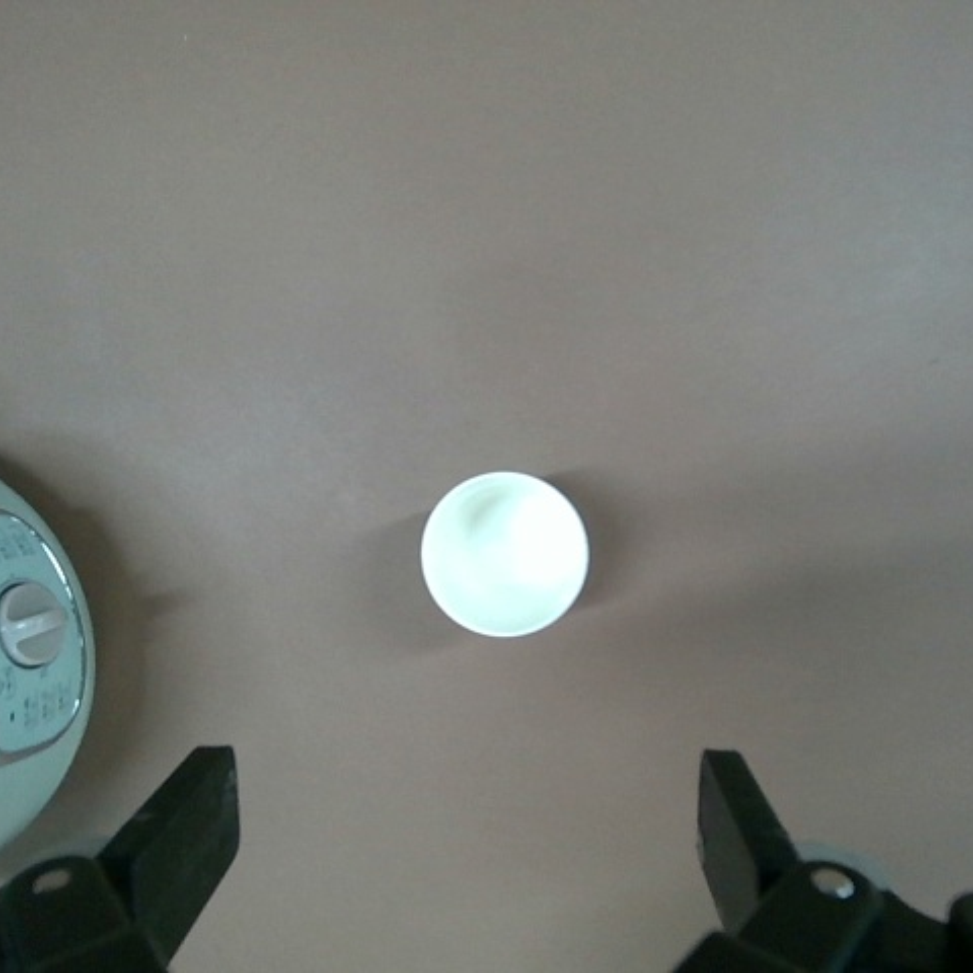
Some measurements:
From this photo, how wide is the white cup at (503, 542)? around 8.4 cm
